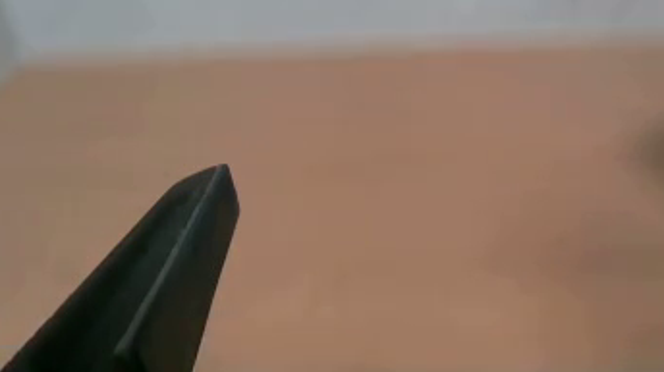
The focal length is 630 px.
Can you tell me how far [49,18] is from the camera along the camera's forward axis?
92.1 centimetres

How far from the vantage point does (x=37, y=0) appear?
0.909m

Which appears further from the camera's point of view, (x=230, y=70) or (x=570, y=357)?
(x=230, y=70)

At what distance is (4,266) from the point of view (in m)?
0.544

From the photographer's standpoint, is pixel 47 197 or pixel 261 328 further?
pixel 47 197

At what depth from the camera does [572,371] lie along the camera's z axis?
38.1 cm

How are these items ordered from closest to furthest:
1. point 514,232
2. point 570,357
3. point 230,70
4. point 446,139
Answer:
point 570,357, point 514,232, point 446,139, point 230,70

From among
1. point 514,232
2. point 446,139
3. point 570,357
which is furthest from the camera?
point 446,139

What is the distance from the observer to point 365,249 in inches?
19.93

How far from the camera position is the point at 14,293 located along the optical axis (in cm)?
51.5

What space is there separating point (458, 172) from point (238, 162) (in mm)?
214

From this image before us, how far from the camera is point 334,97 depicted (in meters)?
0.745

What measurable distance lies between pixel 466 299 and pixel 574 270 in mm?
88

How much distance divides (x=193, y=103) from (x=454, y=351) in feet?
1.579

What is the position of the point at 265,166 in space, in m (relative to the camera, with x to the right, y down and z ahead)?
(-0.062, -0.018, 0.630)

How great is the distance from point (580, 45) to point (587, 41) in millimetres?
21

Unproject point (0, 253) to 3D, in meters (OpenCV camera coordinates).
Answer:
(-0.272, 0.057, 0.563)

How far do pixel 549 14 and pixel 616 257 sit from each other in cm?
49.3

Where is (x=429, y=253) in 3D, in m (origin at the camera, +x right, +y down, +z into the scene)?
(0.078, 0.054, 0.492)

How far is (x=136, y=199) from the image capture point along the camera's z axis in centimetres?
60.1

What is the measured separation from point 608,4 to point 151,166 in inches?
24.83

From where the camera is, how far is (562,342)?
399 millimetres
